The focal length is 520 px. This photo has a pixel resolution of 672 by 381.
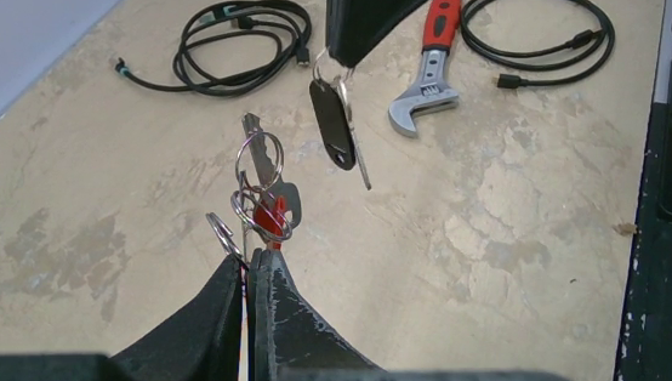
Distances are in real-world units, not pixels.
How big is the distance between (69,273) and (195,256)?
12.3 cm

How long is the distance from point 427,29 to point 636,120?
8.90 inches

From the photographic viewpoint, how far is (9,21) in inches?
25.32

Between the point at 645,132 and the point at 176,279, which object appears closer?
the point at 176,279

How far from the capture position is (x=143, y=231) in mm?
483

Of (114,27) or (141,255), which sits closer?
(141,255)

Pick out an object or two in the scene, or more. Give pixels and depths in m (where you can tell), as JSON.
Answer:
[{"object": "black-headed key", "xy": [331, 120]}, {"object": "red-handled wrench", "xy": [430, 60], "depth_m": 0.562}, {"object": "keyring", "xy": [250, 199]}]

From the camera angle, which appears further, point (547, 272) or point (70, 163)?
point (70, 163)

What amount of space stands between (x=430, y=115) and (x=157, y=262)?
29.6cm

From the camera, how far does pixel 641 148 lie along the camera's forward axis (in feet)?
1.541

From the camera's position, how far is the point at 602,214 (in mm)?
435

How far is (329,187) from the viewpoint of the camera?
0.486m

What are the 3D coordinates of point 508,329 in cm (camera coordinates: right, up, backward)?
(12.1, -9.8, -38.7)

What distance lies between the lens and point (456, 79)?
1.809ft

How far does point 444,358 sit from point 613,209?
0.609 ft

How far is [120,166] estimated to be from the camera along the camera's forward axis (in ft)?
1.773

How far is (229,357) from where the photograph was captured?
0.084m

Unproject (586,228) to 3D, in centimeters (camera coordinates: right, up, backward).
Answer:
(19.4, -2.9, -42.9)
